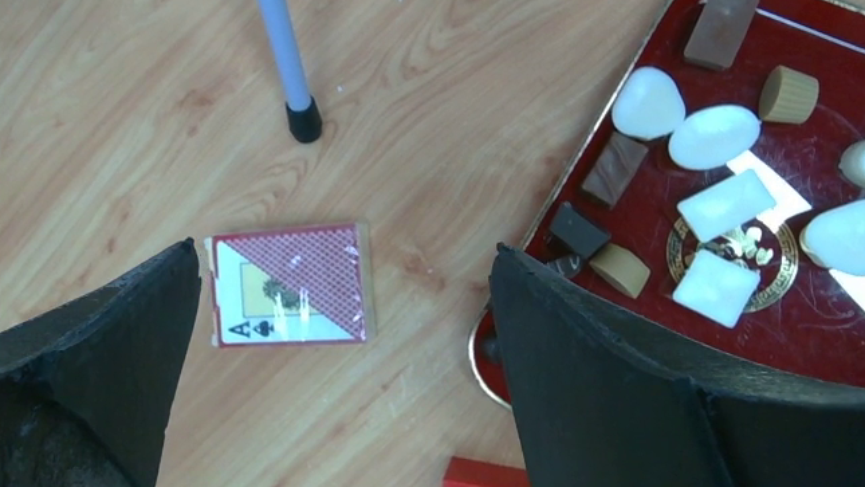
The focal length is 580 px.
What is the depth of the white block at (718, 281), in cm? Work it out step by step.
Real size: about 2.6 cm
Endpoints: (702, 314), (728, 262)
Size in pixels = sqrt((728 - 702)^2 + (314 - 262)^2) = 58 px
Distance from the camera = focal length * real size / size in pixels = 580 * 2.6 / 58 = 26.0 cm
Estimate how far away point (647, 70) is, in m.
0.277
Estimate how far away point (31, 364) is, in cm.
7.3
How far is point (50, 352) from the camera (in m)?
0.078
